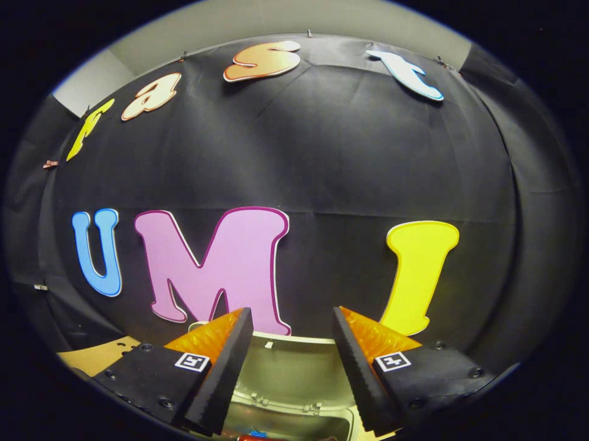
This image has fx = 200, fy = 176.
How much distance separates the camera from point (280, 169)?
A. 6.9 inches
B. 12.8 inches
-> B
From the camera, how far is point (272, 135)?
A. 22.9 inches
B. 13.0 inches
-> B
Give an estimate of the distance between point (395, 150) and point (261, 146).
A. 6.7 inches
B. 9.7 inches
C. 13.9 inches
D. 4.6 inches
-> B
In this picture, how far from the camera is point (303, 103)?
A. 28.1 inches
B. 12.9 inches
-> B
